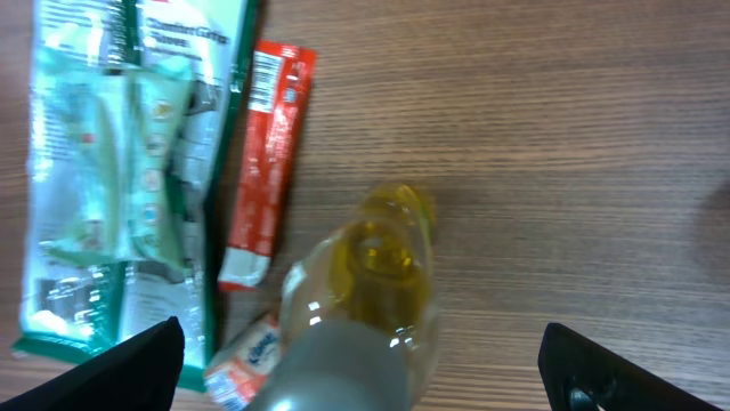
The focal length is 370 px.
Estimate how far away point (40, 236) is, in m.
0.23
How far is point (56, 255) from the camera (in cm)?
21.2
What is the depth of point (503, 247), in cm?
21.1
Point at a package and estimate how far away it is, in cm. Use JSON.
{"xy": [282, 61], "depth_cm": 20.7}
